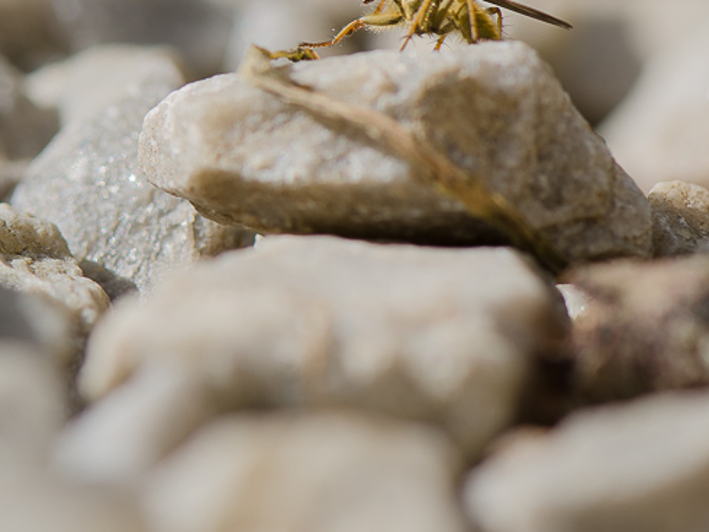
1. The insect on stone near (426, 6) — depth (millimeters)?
around 71 mm
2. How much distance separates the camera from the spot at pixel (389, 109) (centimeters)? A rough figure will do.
around 6 cm
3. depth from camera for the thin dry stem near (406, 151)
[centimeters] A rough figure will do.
around 6 cm
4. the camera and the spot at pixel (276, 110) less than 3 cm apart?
no
